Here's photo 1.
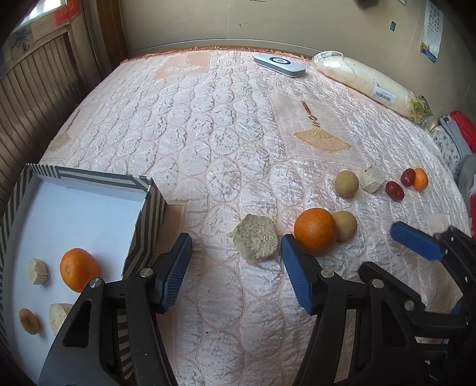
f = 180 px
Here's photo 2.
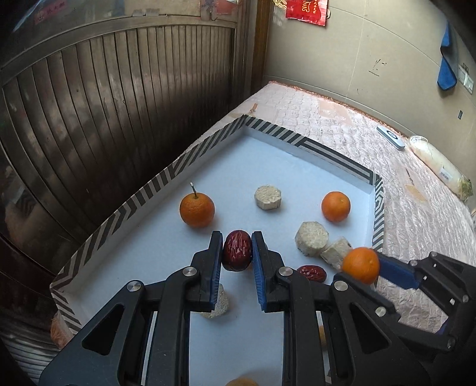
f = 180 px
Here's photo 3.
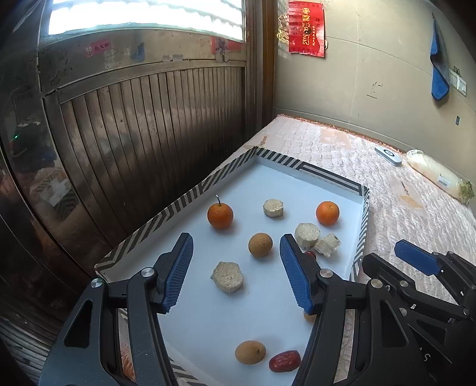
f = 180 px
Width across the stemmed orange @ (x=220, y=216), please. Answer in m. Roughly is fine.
approximately 0.03 m
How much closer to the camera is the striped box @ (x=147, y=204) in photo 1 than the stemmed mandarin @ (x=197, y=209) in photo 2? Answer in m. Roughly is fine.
0.05 m
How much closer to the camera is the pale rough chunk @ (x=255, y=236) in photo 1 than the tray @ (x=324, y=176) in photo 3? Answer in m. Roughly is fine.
0.17 m
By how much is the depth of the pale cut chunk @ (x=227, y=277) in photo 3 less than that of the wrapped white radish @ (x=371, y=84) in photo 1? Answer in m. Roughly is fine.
0.08 m
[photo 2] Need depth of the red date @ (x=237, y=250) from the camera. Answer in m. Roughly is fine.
approximately 0.11 m
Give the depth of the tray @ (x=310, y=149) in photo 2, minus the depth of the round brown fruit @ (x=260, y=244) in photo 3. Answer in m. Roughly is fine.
0.05 m
